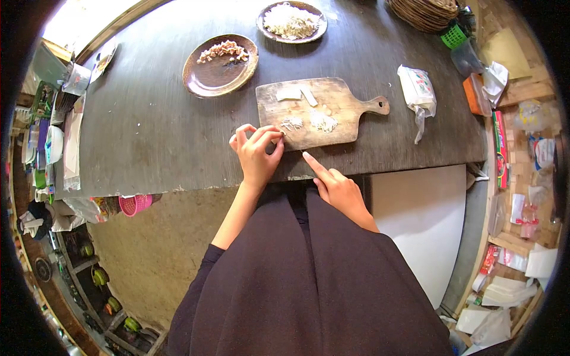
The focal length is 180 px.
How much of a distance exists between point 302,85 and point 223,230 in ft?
1.182

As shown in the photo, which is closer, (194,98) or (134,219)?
(194,98)

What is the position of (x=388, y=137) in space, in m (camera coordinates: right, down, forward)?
(0.252, -0.098, 0.407)

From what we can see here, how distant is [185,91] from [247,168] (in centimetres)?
27.7

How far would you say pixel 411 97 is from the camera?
37.9cm

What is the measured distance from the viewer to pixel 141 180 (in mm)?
392

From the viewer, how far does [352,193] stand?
0.315 metres

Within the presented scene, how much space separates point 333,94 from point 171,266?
190.3cm

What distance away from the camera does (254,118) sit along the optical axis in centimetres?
39.1

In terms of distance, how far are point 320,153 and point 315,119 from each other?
0.076 m

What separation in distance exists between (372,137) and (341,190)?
187mm

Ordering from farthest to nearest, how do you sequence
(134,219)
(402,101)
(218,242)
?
(134,219), (402,101), (218,242)

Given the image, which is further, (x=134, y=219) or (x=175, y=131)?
(x=134, y=219)

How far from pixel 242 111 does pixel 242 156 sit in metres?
0.118

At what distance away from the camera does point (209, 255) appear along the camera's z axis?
348mm

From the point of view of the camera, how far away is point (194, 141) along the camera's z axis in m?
0.389

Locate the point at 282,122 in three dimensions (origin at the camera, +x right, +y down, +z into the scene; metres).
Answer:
(-0.013, -0.115, 0.381)

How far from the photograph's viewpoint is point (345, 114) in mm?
385

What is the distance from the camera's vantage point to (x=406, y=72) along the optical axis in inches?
14.17

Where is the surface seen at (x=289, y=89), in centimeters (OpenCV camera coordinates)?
(0.4, -19.3, 37.6)

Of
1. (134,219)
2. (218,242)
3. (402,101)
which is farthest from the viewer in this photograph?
(134,219)

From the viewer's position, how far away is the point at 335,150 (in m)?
0.404
